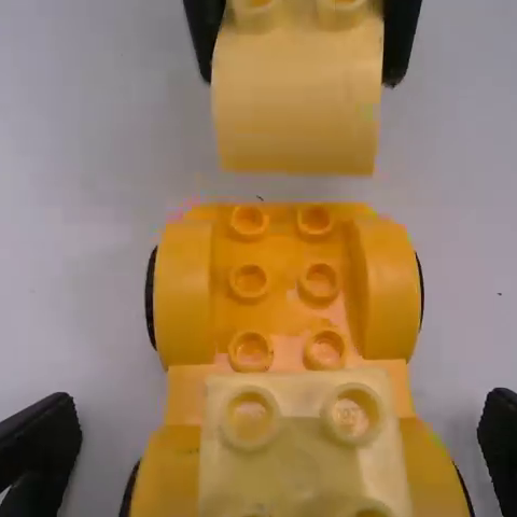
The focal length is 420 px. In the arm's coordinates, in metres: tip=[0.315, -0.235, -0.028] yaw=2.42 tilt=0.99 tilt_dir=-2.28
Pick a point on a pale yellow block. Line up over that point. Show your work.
Pale yellow block: at (303, 458)
Going straight down, the gripper lands at: (280, 415)
Offset right in the image ≈ 0.004 m
Offset up in the image ≈ -0.012 m
Image right, in the arm's axes = (cos(yaw), sin(yaw)) = (cos(2.42), sin(2.42)) = (-0.751, 0.661)
Image up, in the arm's axes = (-sin(yaw), cos(yaw)) = (-0.661, -0.751)
Move = offset right × image right + offset up × image up = 0.004 × (-0.751, 0.661) + (-0.012) × (-0.661, -0.751) = (0.005, 0.012) m
New position = tip + move = (0.315, -0.235) + (0.005, 0.012) = (0.320, -0.223) m
Length of the move = √(0.005² + 0.012²) = 0.013 m
Lined up before the move (within 0.02 m)? 0.013 < 0.02, so yes
